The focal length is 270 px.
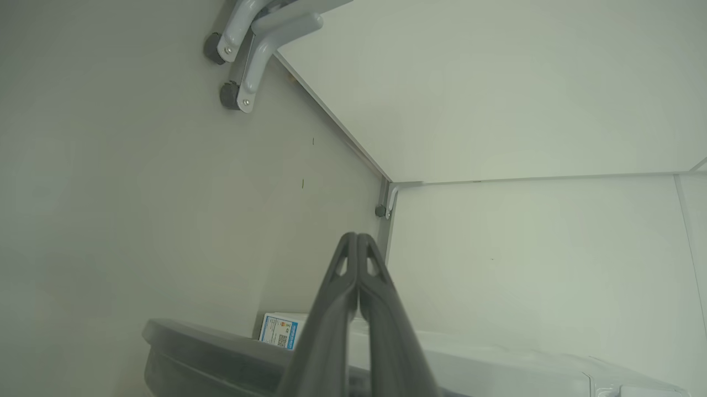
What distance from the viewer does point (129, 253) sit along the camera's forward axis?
413mm

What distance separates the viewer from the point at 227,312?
558mm

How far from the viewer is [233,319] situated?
56.9 cm

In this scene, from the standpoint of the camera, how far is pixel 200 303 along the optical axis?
51.3 cm

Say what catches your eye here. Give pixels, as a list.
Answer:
- pale wall [497, 110]

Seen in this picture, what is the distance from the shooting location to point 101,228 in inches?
15.11

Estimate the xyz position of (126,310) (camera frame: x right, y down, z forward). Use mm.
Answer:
(-362, 158, 414)

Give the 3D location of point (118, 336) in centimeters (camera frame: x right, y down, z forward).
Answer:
(-36.9, 19.5, 40.5)

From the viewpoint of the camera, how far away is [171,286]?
0.468 metres

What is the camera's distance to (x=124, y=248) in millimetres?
408

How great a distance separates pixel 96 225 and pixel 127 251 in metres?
0.058

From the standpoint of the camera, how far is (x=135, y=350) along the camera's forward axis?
1.388ft
